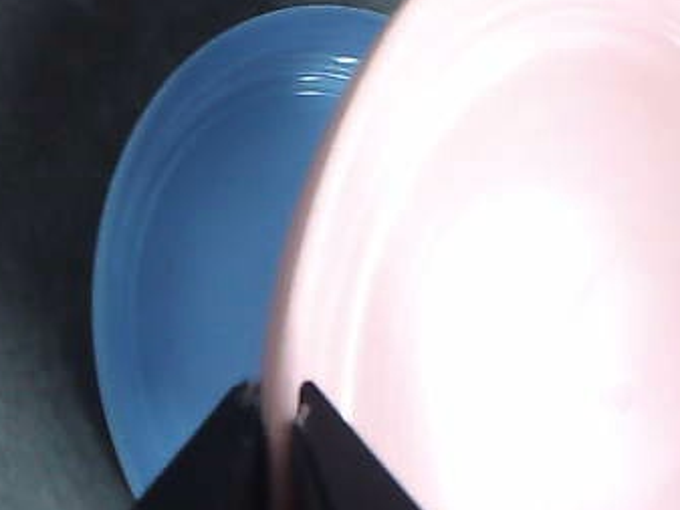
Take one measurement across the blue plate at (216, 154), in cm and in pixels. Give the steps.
Physical size ≈ 14.2 cm
Opposite edges: (120, 462), (279, 11)
Apparent size = √((279 − 120)² + (462 − 11)²) = 478 px
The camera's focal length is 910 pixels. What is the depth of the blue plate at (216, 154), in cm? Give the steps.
Depth = focal length × physical size ÷ apparent size = 910 × 14.2 ÷ 478 = 27.0 cm
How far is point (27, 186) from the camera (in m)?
0.251
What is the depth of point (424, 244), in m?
0.153
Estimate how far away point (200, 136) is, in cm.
27.0
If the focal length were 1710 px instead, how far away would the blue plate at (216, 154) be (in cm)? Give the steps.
Depth = focal length × physical size ÷ apparent size = 1710 × 14.2 ÷ 478 = 50.8 cm
